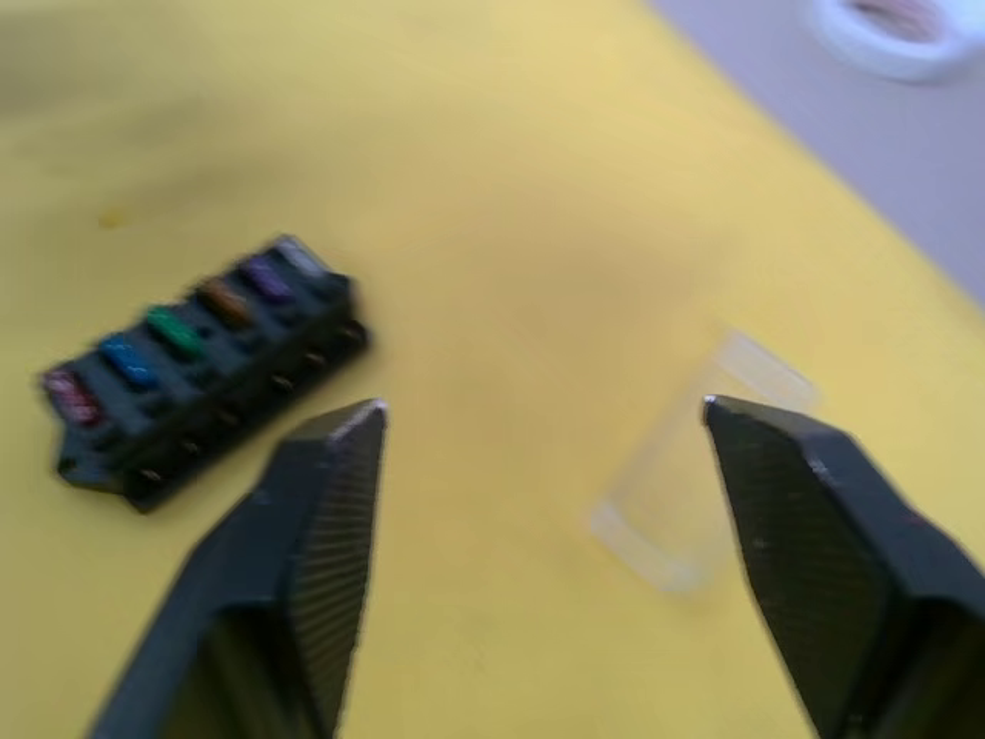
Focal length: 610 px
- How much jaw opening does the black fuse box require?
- 50 mm
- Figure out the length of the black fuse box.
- 105 mm
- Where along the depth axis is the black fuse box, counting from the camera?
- 181 mm
